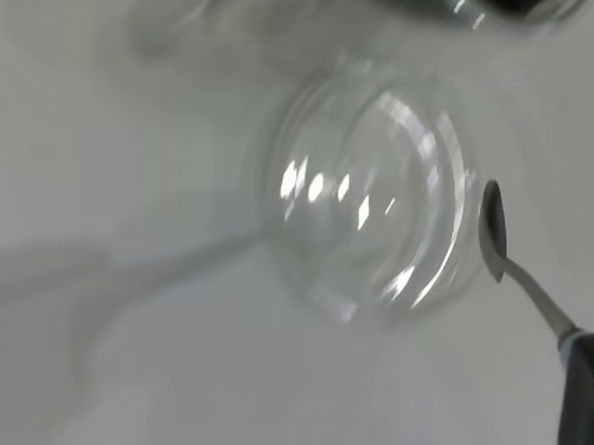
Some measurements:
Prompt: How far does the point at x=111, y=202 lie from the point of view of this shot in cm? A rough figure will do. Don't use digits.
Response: Twenty-four centimetres.

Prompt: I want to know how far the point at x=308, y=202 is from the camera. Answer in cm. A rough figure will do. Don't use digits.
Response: Twenty-eight centimetres.

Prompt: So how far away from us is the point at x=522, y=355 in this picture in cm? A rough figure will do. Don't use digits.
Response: Thirty-four centimetres.

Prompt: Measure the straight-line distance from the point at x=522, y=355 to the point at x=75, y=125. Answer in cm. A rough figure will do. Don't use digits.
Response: Twenty centimetres.

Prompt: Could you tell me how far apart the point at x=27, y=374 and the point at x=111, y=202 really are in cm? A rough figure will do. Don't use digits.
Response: Five centimetres.

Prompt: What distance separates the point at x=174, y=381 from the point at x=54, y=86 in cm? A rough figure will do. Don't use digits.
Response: Nine centimetres.

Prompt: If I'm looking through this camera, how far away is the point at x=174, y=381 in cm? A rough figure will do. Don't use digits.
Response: Twenty-five centimetres.

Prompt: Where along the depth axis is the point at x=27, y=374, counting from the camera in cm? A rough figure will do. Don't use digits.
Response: Twenty-three centimetres.

